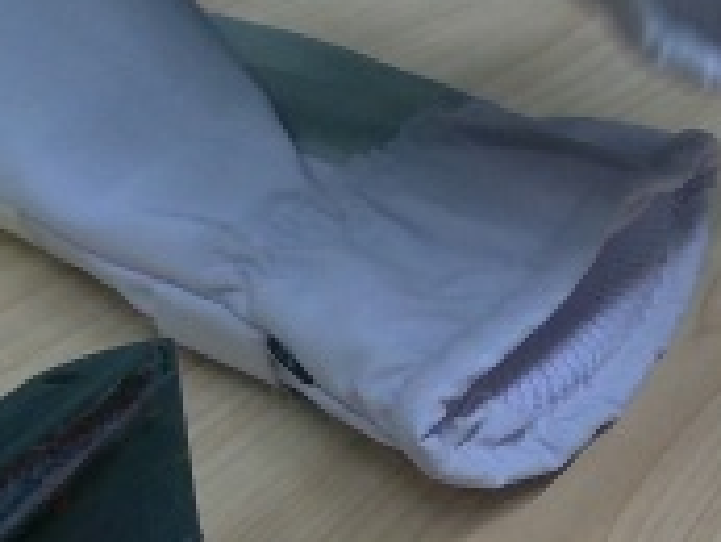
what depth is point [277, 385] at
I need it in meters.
0.183
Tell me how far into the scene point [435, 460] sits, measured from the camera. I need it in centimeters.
13.9
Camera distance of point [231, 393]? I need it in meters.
0.182
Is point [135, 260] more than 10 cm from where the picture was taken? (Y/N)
Y.
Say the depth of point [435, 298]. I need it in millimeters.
159
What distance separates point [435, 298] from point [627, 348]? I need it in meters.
0.046
